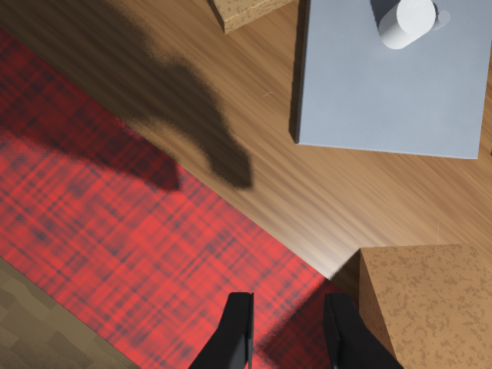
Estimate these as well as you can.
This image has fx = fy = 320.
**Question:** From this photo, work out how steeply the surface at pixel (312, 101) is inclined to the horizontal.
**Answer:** 0°.

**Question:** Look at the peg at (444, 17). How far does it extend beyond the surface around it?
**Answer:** 0.010 meters.

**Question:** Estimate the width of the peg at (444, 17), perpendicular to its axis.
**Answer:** 0.008 meters.

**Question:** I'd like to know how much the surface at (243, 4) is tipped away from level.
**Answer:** 0°.

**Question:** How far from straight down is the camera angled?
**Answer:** 5°.

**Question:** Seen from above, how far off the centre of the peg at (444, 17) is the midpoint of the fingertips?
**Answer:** 0.180 meters.

